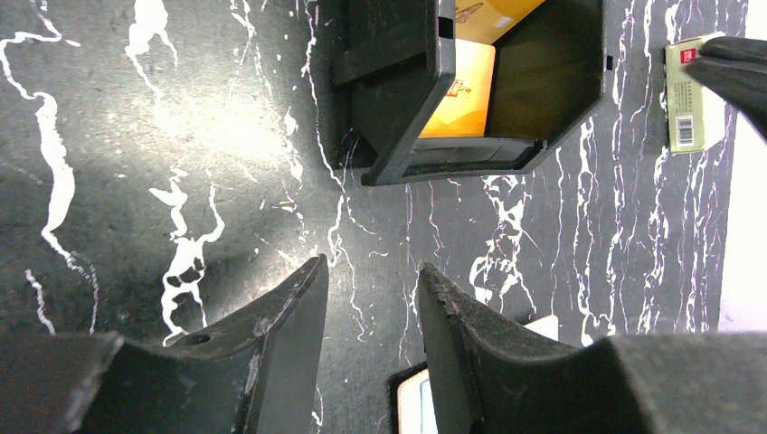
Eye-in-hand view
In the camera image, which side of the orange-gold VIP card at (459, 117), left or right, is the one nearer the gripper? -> left
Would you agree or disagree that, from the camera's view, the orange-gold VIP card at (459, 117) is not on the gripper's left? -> agree
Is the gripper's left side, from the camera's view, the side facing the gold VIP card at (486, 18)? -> no
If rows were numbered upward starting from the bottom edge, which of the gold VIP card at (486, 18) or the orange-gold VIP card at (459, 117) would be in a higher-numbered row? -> the gold VIP card
